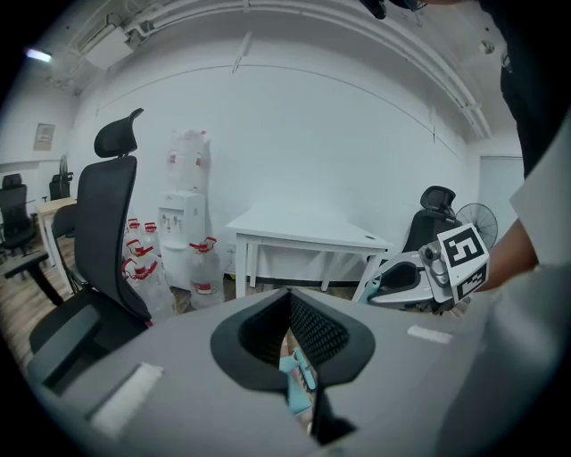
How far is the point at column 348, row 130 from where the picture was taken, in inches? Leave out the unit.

38.7

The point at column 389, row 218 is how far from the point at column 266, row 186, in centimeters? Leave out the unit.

128.7

